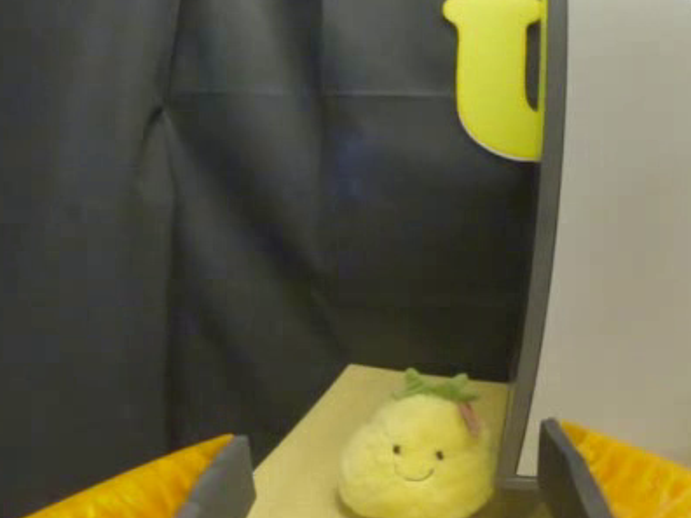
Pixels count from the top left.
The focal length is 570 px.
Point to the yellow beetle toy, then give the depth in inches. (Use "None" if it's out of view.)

None

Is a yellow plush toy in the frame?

Yes.

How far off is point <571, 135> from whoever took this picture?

Approximately 15.7 in.

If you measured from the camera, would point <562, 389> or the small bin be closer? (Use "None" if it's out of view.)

None

